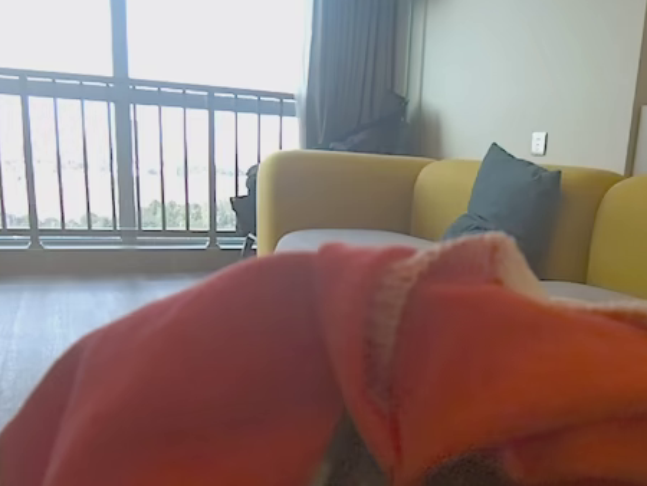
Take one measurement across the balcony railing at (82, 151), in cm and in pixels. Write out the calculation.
Real span ≈ 77.0 cm
Opposite edges: (76, 242), (88, 76)
Apparent span = √((88 − 76)² + (242 − 76)²) = 166 px
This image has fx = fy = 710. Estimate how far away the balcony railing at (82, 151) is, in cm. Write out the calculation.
Depth = focal length × real span ÷ apparent span = 710 × 77.0 ÷ 166 = 329.3 cm
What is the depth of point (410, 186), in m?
2.92
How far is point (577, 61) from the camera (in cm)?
248.8
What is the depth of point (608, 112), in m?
2.35
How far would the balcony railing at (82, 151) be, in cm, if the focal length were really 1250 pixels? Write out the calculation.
Depth = focal length × real span ÷ apparent span = 1250 × 77.0 ÷ 166 = 579.8 cm
